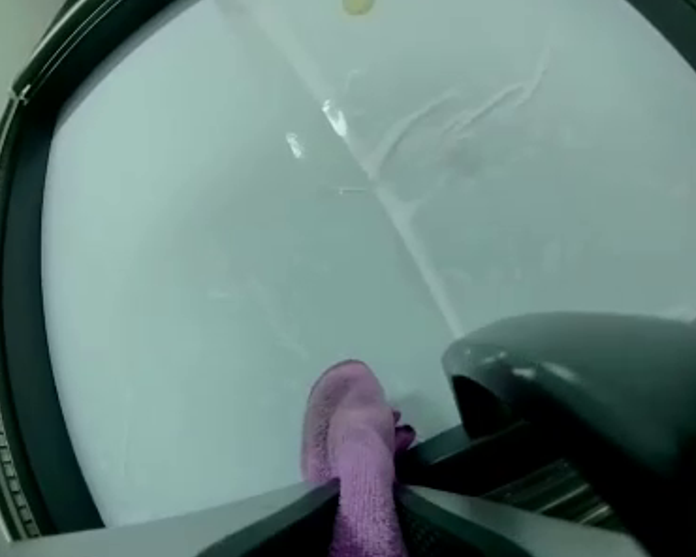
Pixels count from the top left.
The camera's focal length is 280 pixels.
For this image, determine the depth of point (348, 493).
81 millimeters.
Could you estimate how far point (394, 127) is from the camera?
187 millimeters.
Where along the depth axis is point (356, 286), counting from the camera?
170 millimeters.
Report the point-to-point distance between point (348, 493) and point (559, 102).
268 millimeters.
